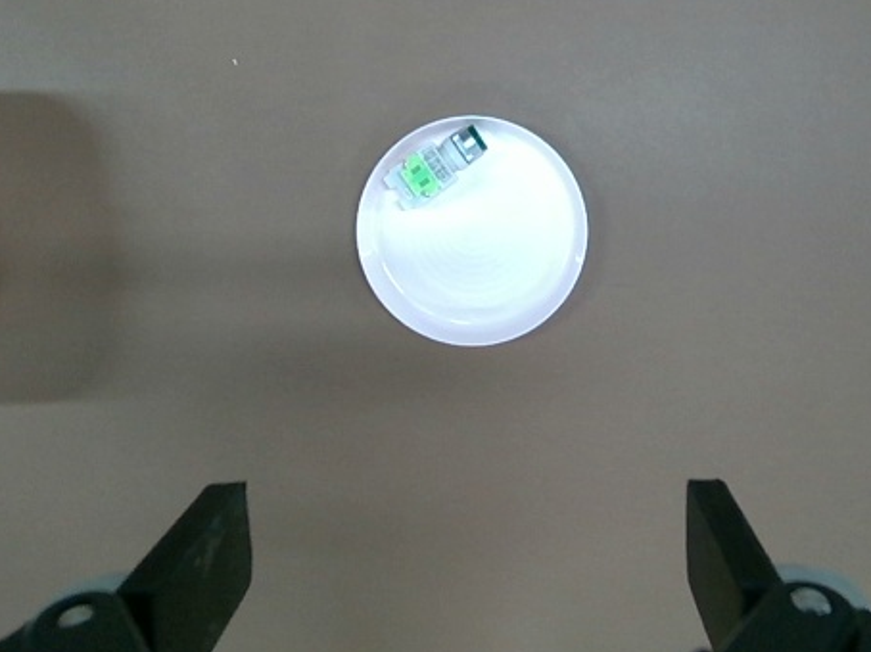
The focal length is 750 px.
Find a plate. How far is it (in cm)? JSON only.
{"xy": [470, 267], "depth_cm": 61.2}
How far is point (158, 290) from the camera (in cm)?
61.3
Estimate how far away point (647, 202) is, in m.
0.609
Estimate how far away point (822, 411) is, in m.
0.622
